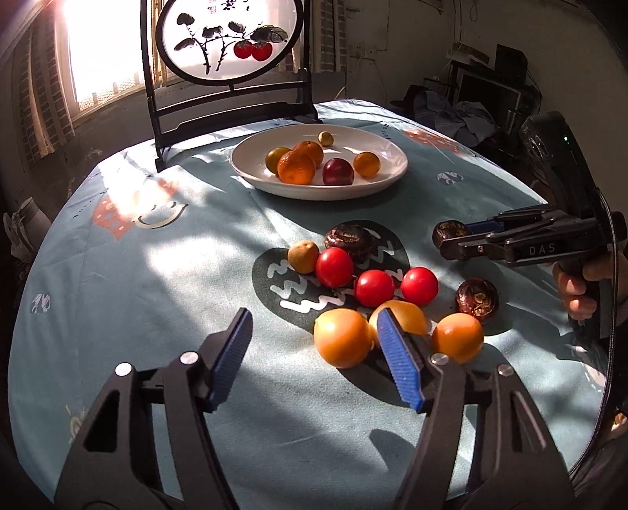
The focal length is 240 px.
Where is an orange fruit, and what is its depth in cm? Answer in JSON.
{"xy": [342, 337], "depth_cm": 13.1}
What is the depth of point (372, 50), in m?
0.97
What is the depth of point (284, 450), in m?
0.10
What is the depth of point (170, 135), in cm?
39.7
